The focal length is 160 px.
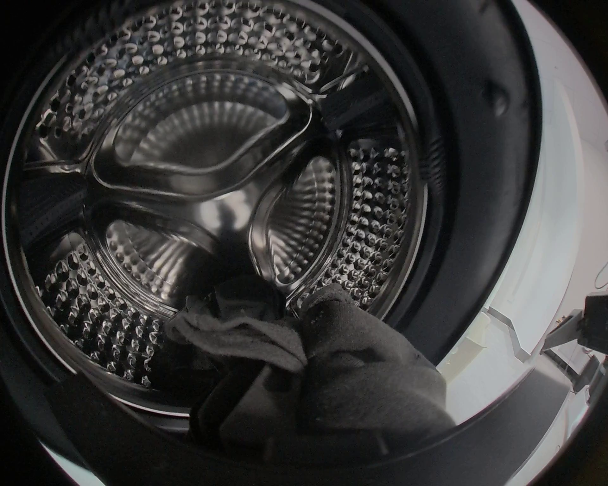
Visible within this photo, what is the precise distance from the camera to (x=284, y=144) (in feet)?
0.842

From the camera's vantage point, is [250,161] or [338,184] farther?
[338,184]

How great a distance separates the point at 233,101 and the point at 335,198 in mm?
277

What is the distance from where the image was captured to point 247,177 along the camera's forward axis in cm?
23.7

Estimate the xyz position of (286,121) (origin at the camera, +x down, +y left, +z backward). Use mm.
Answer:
(-214, 30, -249)

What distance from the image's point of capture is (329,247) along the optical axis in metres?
0.381

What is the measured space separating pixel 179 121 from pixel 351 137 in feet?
0.969

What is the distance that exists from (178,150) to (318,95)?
262 millimetres

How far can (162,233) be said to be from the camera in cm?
21.1

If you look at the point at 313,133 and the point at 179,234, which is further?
the point at 313,133

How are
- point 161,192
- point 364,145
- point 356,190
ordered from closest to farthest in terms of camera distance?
point 161,192 → point 364,145 → point 356,190

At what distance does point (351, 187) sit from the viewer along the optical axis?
33.3 cm

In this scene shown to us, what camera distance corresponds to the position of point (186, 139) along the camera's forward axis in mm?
191

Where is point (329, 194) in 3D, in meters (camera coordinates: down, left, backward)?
(-0.107, -0.057, -0.352)

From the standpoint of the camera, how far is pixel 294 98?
0.238m

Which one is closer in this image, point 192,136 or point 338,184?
point 192,136

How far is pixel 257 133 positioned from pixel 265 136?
0.046ft

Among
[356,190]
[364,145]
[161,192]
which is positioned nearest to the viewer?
[161,192]

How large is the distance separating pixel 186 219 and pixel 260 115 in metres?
0.213

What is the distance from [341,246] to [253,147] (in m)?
0.265

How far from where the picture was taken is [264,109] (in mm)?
233

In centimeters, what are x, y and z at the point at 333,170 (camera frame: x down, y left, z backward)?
(-15.4, -6.4, -33.1)

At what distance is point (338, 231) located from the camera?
37.5 centimetres
